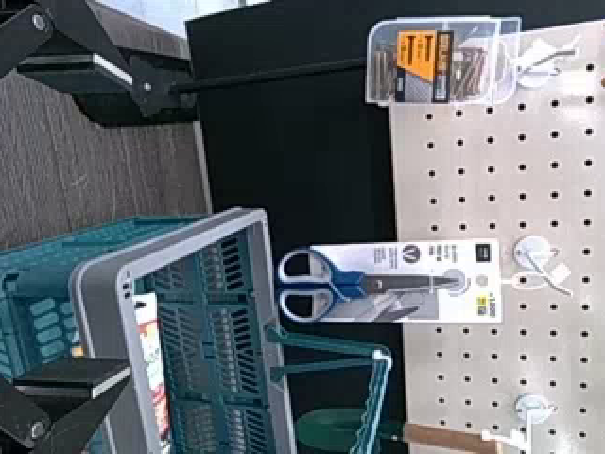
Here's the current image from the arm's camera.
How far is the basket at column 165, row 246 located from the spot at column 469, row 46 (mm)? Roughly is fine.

271 mm

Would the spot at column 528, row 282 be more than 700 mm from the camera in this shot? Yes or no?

No

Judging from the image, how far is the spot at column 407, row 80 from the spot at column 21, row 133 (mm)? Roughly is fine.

311 mm

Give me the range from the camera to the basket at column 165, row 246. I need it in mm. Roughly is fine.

258 mm

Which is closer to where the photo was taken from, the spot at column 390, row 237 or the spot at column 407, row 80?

The spot at column 407, row 80

